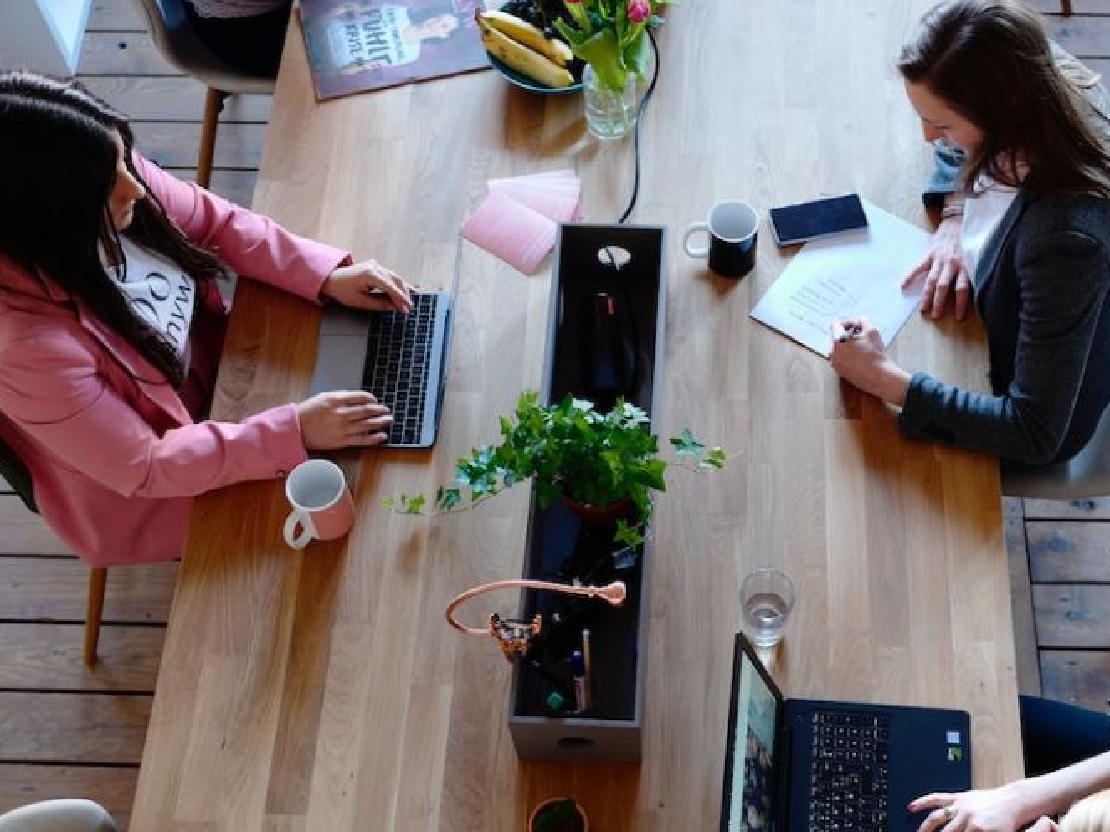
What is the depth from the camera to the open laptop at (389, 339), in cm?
209.0
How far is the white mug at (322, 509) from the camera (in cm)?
190.9
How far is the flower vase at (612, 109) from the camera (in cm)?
232.8
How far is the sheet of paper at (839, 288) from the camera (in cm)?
217.6
